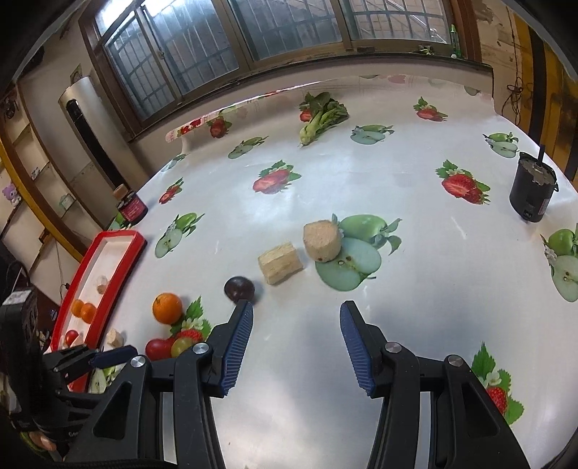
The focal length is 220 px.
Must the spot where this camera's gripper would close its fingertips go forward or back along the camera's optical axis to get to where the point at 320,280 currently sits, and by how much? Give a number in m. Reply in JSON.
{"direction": "forward", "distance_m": 0.065}

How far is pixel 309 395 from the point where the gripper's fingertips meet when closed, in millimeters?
71

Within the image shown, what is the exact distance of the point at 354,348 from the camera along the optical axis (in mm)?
89

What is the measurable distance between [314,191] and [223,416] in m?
0.265

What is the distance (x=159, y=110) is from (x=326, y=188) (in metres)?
1.986

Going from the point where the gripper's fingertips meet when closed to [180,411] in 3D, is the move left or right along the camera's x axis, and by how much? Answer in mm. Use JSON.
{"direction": "left", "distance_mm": 33}

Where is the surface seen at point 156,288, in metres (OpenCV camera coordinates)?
(-0.181, 0.052, 0.249)

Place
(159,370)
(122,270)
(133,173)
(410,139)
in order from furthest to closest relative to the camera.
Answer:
(133,173)
(410,139)
(122,270)
(159,370)

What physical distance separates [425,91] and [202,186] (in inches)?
20.79

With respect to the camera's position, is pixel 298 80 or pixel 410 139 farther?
pixel 298 80

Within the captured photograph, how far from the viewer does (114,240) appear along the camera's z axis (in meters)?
0.359

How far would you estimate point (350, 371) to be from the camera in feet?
0.456

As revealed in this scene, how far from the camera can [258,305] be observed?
196mm

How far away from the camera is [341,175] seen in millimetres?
281

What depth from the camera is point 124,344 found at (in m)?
0.204

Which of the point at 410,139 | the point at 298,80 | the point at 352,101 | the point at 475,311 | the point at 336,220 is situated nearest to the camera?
the point at 475,311

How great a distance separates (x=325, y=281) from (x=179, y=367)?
146 mm

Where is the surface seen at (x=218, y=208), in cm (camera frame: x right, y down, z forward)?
(-11.3, -6.0, 31.5)

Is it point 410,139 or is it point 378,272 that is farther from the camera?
point 410,139

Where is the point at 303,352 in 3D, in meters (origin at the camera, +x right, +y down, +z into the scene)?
(0.006, 0.080, 0.158)

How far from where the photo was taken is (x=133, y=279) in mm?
279

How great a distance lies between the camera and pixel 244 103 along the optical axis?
42.1 cm

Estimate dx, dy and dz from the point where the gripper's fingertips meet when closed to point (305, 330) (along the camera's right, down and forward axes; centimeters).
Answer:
(0.7, 2.9, 4.0)

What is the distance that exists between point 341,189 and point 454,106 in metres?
0.401

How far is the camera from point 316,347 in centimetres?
15.8

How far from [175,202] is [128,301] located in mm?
213

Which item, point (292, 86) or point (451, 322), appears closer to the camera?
point (451, 322)
